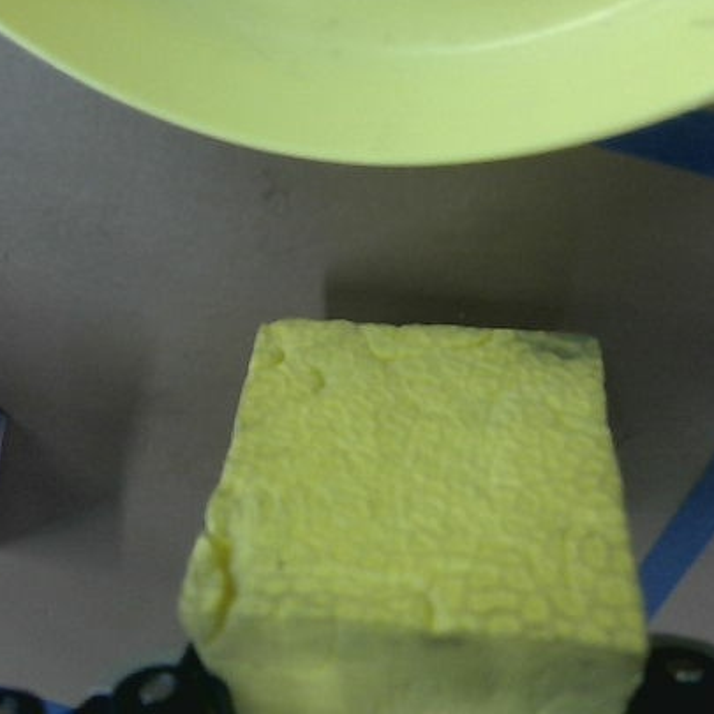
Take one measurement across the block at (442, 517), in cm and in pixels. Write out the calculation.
True size ≈ 6.1 cm
Opposite edges: (207, 517), (624, 517)
Size in the image = 624 − 207 = 417 px
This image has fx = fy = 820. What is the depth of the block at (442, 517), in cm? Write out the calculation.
Depth = focal length × true size ÷ size in the image = 820 × 6.1 ÷ 417 = 12.0 cm
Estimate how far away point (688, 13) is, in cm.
11.0
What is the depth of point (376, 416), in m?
0.134
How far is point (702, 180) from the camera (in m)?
0.133
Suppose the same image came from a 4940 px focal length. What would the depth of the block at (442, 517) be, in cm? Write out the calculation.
Depth = focal length × true size ÷ size in the image = 4940 × 6.1 ÷ 417 = 72.3 cm
